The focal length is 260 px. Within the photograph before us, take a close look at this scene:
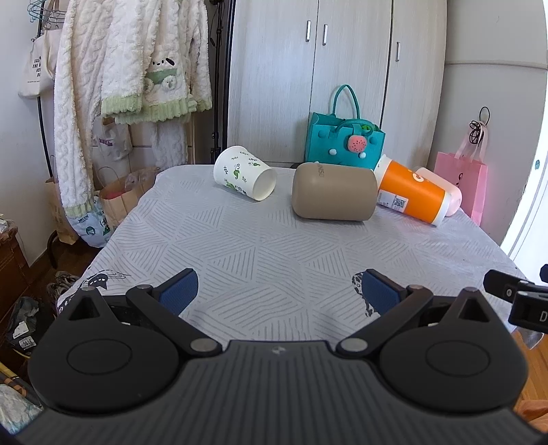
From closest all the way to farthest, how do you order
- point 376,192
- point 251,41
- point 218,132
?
1. point 376,192
2. point 251,41
3. point 218,132

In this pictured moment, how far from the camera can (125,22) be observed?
0.432 m

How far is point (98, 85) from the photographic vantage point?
0.629m

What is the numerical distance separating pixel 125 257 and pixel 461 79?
1.408 metres

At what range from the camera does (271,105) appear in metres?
1.001

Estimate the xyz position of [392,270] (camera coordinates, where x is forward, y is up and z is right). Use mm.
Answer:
(266, -66, 132)

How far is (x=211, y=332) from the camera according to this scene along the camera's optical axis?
17.7cm

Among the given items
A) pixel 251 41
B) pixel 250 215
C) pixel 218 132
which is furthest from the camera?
pixel 218 132

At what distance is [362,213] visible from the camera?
1.075 ft

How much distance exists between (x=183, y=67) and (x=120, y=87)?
24.8cm

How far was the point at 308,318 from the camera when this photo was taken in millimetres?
200

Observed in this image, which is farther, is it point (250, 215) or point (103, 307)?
point (250, 215)

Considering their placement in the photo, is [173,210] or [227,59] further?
[227,59]

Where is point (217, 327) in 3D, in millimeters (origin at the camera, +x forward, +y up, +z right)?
(182, -90, -47)

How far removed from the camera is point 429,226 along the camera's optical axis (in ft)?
1.200

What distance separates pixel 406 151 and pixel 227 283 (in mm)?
1225

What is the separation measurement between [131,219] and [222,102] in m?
0.875

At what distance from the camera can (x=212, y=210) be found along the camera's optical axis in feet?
1.139

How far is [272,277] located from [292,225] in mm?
104

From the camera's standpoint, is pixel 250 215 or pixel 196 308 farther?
pixel 250 215

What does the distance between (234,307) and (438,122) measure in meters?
1.369

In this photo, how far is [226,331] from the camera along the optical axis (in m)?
0.180

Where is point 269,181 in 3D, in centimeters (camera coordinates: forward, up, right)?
(38.5, 4.8, -1.1)
